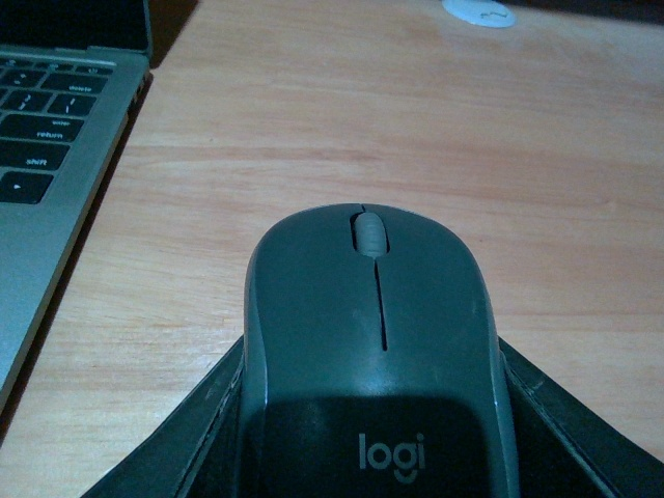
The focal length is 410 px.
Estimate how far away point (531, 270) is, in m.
0.176
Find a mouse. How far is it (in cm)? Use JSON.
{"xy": [375, 394], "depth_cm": 7.2}
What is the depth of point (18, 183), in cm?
15.1
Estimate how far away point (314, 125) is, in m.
0.221
